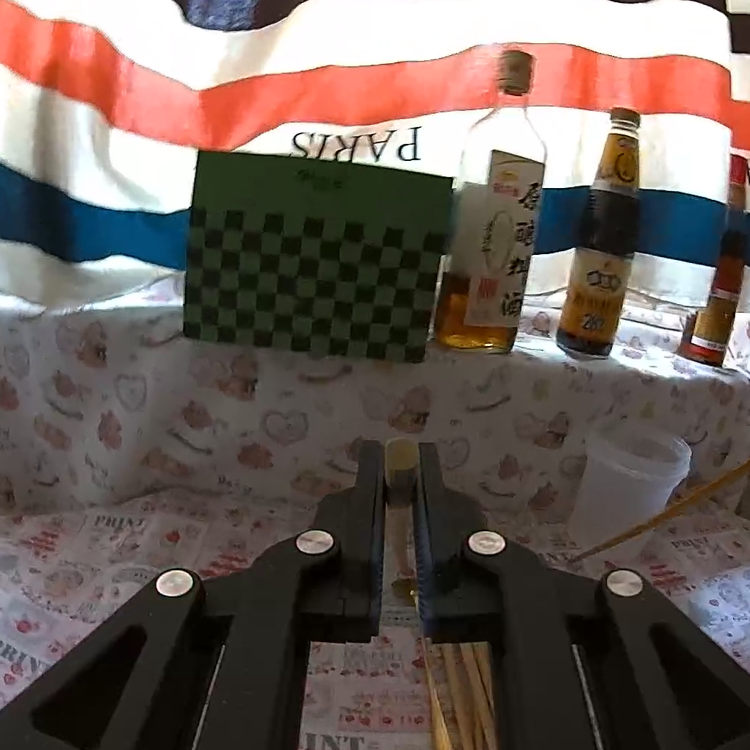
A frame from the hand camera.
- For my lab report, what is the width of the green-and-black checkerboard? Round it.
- Roughly 17 cm.
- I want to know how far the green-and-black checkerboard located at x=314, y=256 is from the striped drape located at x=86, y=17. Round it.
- I get 29 cm.
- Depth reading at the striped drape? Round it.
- It's 23 cm away.
